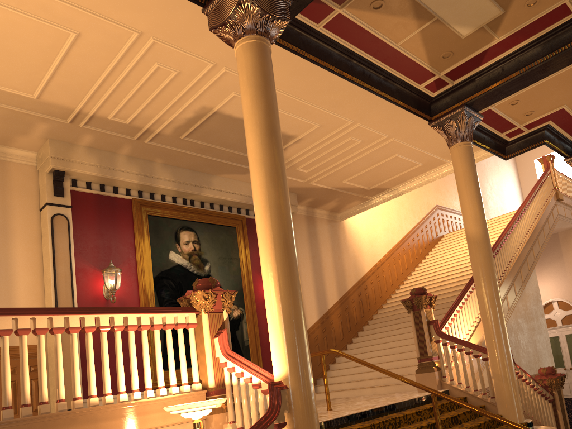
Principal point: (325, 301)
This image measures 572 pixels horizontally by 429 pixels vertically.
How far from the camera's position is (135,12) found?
538 centimetres

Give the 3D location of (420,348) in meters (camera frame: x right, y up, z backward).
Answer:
(1.65, -0.80, -8.26)

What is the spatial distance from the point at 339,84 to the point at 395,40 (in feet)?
3.94

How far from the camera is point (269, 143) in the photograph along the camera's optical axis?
455 cm

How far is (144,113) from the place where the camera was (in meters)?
7.30

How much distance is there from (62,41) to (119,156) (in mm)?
2815

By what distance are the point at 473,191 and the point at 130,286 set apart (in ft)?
19.5

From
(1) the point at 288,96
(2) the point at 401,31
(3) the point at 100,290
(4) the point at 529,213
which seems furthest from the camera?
(4) the point at 529,213

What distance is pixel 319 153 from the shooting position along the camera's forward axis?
949cm

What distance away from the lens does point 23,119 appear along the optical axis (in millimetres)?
7011

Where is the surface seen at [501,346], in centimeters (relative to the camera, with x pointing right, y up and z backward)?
(268, -69, -731)

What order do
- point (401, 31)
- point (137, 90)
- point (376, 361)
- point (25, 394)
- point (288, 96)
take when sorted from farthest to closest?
1. point (376, 361)
2. point (288, 96)
3. point (137, 90)
4. point (401, 31)
5. point (25, 394)

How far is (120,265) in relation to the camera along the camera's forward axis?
27.6 feet

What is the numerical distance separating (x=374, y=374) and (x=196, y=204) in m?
5.14

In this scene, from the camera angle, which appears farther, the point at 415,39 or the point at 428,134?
the point at 428,134

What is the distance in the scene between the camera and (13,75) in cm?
608

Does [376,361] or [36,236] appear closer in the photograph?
[36,236]

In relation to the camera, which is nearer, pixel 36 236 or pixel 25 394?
pixel 25 394

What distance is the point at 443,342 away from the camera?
8.09 meters

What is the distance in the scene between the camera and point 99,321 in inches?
175

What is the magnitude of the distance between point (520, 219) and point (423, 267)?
3.57 metres

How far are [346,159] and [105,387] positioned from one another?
703 cm

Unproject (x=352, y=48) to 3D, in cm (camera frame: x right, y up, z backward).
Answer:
(32, 328, -632)
